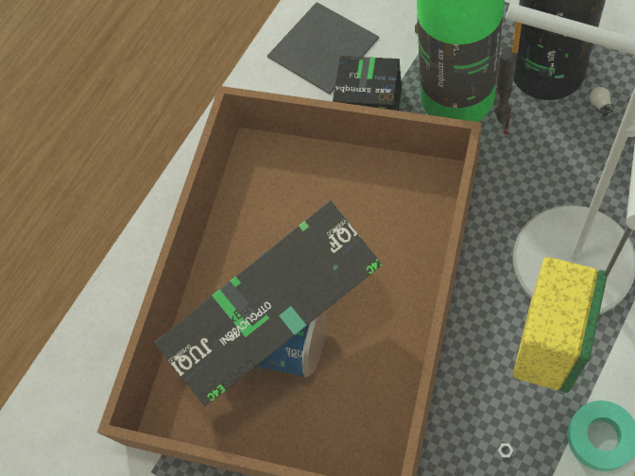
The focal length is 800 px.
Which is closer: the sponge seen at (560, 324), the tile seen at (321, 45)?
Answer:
the sponge
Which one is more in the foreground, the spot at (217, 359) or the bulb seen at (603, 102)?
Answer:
the spot at (217, 359)
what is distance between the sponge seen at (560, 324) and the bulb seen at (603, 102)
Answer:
about 49.6 cm
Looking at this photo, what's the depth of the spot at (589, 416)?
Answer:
about 76.0 cm
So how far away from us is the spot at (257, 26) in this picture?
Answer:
about 142.3 cm
